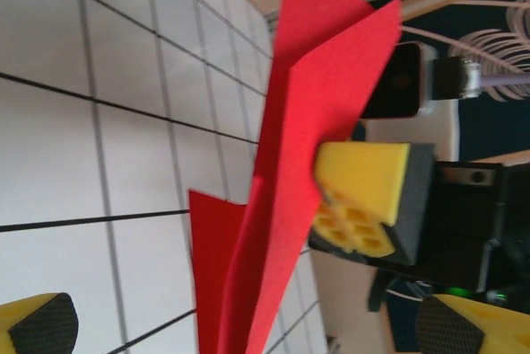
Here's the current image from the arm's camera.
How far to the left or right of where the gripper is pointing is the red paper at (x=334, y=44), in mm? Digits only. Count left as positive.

-35

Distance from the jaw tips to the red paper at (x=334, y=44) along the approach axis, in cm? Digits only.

8

